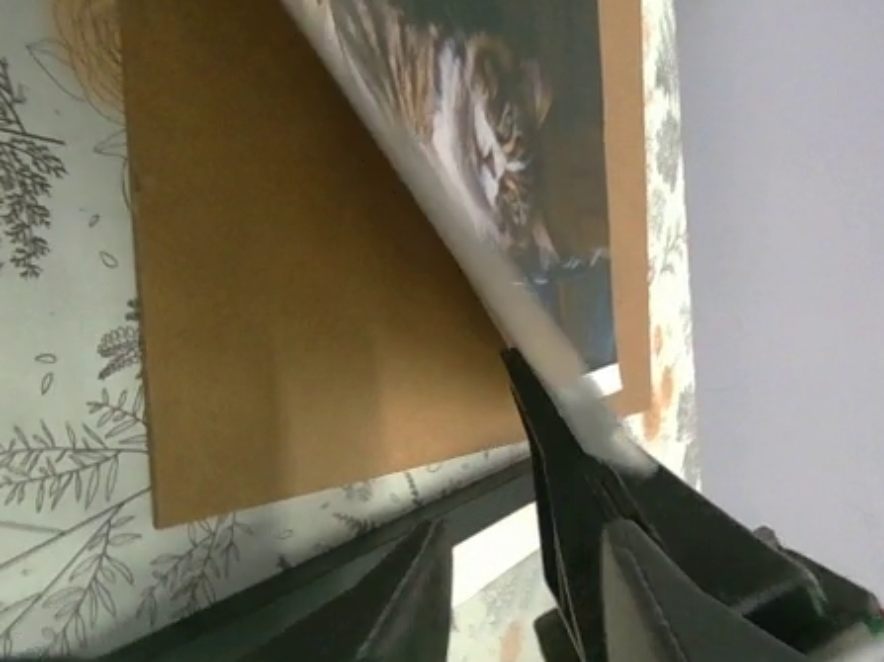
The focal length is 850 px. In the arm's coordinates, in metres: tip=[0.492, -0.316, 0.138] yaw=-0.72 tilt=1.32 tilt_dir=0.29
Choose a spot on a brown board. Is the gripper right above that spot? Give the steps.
Brown board: pixel (319, 336)
Where the gripper would land: (74, 517)
Offset right in the picture ≈ 0.082 m
Offset up in the picture ≈ 0.057 m
Picture right, in the arm's axes = (cos(yaw), sin(yaw)) = (cos(-0.72), sin(-0.72)) = (0.752, -0.659)
Picture up, in the arm's axes = (-sin(yaw), cos(yaw)) = (0.659, 0.752)
Move = offset right × picture right + offset up × picture up = 0.082 × (0.752, -0.659) + 0.057 × (0.659, 0.752) = (0.099, -0.011) m
Goal = tip + move = (0.492, -0.316) + (0.099, -0.011) = (0.591, -0.327) m
Distance to move = √(0.099² + (-0.011)²) = 0.100 m
Lined up (within 0.02 m)? 0.100 ≥ 0.02, so no
